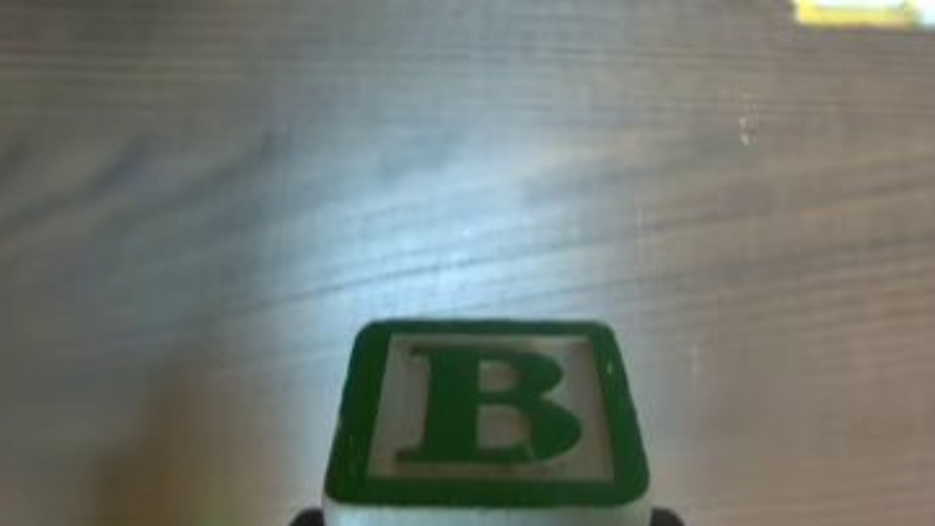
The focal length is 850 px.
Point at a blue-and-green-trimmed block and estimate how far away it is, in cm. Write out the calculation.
Position in the image: (488, 462)
Edge pixels: (327, 516), (648, 516)
Apparent size = 648 - 327 = 321 px
True size ≈ 3.0 cm
Distance from the camera = focal length * true size / apparent size = 850 * 3.0 / 321 = 7.9 cm
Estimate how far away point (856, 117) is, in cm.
23.9
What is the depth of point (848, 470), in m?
0.323
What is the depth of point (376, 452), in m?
0.084
